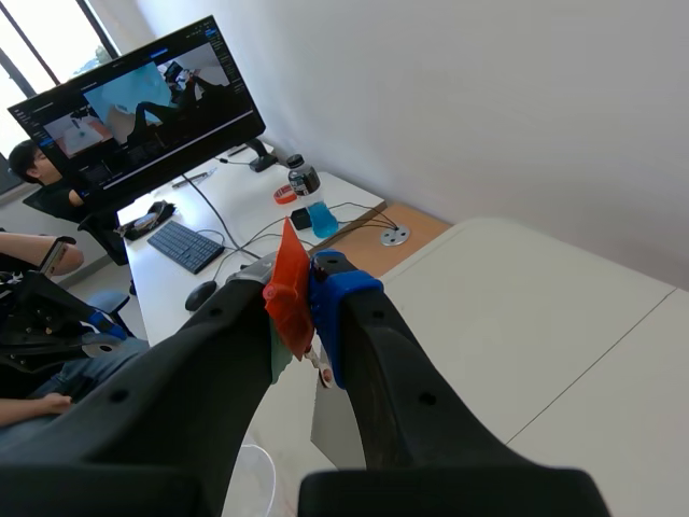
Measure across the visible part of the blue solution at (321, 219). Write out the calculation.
Physical size ≈ 9.1 cm
Opposite edges: (314, 204), (330, 236)
Size in the image = √((330 - 314)² + (236 - 204)²) = 36 px
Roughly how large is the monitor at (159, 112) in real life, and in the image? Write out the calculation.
Physical size ≈ 59.8 cm
Opposite edges: (53, 163), (241, 74)
Size in the image = √((241 - 53)² + (163 - 74)²) = 208 px
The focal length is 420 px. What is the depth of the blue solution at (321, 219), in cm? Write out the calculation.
Depth = focal length · physical size / size in the image = 420 · 9.1 / 36 = 106.2 cm
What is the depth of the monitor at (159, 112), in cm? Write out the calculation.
Depth = focal length · physical size / size in the image = 420 · 59.8 / 208 = 120.8 cm
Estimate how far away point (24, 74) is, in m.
2.725
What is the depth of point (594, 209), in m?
0.627
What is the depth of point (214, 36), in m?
1.227
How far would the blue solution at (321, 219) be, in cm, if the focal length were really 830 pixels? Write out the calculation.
Depth = focal length · physical size / size in the image = 830 · 9.1 / 36 = 209.8 cm
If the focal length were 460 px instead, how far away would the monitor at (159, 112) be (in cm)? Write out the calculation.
Depth = focal length · physical size / size in the image = 460 · 59.8 / 208 = 132.2 cm
